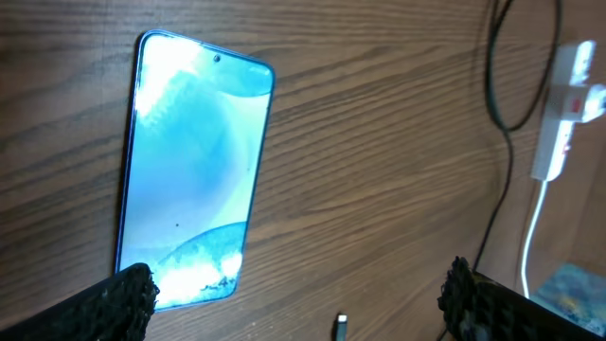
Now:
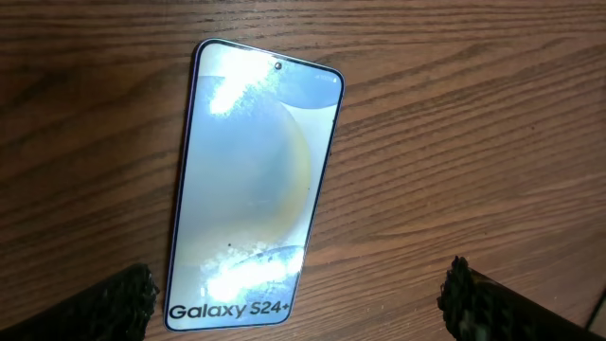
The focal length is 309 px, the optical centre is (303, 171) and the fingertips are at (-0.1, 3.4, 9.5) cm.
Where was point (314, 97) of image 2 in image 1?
[250, 87]
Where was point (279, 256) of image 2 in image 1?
[224, 233]
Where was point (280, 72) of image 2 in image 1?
[219, 64]
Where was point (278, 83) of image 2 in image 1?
[218, 74]
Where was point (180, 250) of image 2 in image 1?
[128, 236]
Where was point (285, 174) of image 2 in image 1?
[226, 158]
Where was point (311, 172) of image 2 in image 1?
[249, 155]
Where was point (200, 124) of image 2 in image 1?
[145, 111]
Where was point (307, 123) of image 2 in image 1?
[244, 110]
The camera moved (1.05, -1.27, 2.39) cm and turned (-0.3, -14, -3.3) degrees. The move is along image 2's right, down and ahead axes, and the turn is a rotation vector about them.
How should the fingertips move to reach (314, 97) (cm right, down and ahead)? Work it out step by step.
Same point in image 1: (250, 87)
Lens distortion: small
With the camera's turn undone = (250, 87) rotated by (0.3, 14, 3.3) degrees = (331, 85)
Shift in x = 331 - 314 = 17 px
Pixels from centre = 331 - 303 = 28 px
Depth = (focal length · move right - pixels from centre · move ahead) / shift = (309 · 1.05 - 28 · 2.39) / 17 = (324.45 - 66.92) / 17 = 257.53 / 17 = 15.1 cm
Right of the camera = (x - centre x) · depth / focal length = (314 - 303) · 15.1 / 309 = 0.5 cm
Down from the camera = (y - centre y) · depth / focal length = (97 - 171) · 15.1 / 309 = -3.6 cm
Offset = (right, down, depth) - fingertips = (0.5, -3.6, 15.1) - (-0.1, 3.4, 9.5) = (0.6, -7.0, 5.6) cm
If I closed now, would that point be between the fingertips? no
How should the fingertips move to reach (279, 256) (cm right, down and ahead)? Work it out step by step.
Same point in image 1: (224, 233)
Lens distortion: small
With the camera's turn undone = (224, 233) rotated by (0.3, 14, 3.3) degrees = (298, 227)
Shift in y = 227 - 256 = -29 px
Pixels from centre = 227 - 171 = 56 px
Depth = (focal length · move down - pixels from centre · move ahead) / shift = (309 · (-1.27) - 56 · 2.39) / (-29) = (-392.43 - 133.84) / (-29) = -526.27 / (-29) = 18.1 cm
Right of the camera = (x - centre x) · depth / focal length = (279 - 303) · 18.1 / 309 = -1.4 cm
Down from the camera = (y - centre y) · depth / focal length = (256 - 171) · 18.1 / 309 = 5.0 cm
Offset = (right, down, depth) - fingertips = (-1.4, 5.0, 18.1) - (-0.1, 3.4, 9.5) = (-1.3, 1.6, 8.6) cm
If I closed now, would that point be between the fingertips? no
